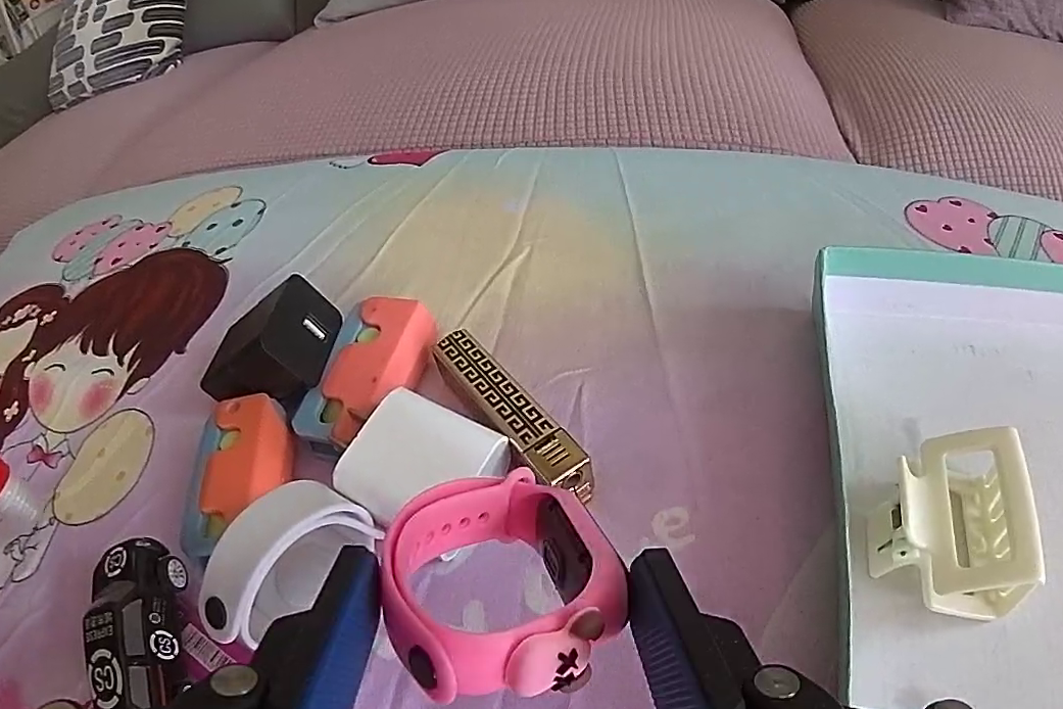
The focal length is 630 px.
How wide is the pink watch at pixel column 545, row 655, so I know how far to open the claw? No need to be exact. About 5 centimeters.
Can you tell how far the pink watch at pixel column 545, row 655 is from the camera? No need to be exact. About 10 centimeters.
